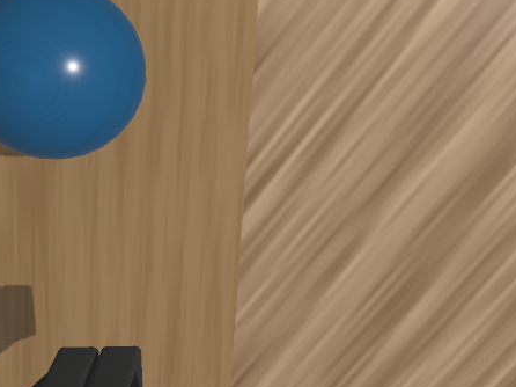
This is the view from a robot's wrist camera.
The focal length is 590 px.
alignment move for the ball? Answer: left by 10 mm; up by 58 mm
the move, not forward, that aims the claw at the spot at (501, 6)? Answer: right by 93 mm; up by 69 mm
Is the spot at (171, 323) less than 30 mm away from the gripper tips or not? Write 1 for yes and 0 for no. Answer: 0
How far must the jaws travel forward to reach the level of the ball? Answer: 14 mm
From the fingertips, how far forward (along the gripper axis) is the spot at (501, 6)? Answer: 52 mm
